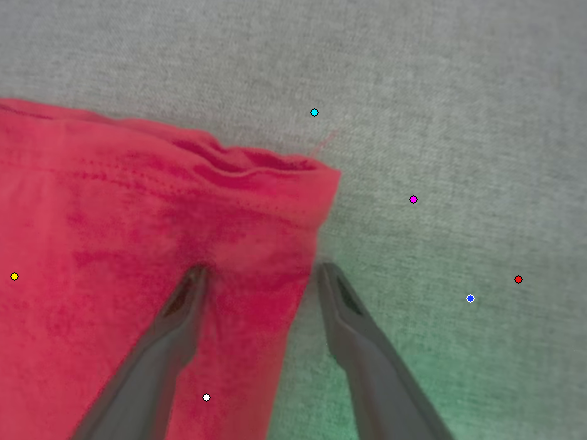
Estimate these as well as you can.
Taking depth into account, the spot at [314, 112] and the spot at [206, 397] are 11 cm apart.
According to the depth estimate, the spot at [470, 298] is 11 cm from the camera.
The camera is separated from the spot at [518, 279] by 11 cm.
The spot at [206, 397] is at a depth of 10 cm.
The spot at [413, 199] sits 11 cm from the camera.
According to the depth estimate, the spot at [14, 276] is 10 cm from the camera.
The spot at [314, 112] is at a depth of 12 cm.
